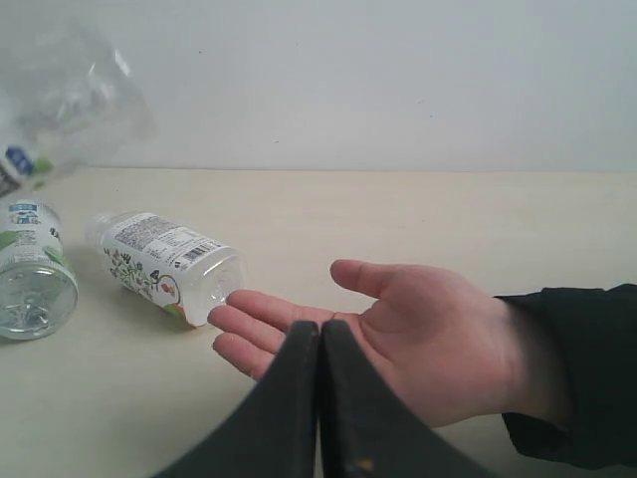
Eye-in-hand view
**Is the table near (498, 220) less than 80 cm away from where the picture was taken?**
Yes

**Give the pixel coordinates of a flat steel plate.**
I can't see the flat steel plate here.

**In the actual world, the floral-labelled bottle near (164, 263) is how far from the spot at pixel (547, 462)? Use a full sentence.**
The 3D distance between the floral-labelled bottle near (164, 263) and the spot at pixel (547, 462) comes to 29.2 cm.

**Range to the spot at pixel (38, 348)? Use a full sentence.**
The scene depth at the spot at pixel (38, 348) is 40.8 cm.

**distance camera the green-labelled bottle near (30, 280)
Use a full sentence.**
The green-labelled bottle near (30, 280) is at a depth of 38.5 cm.

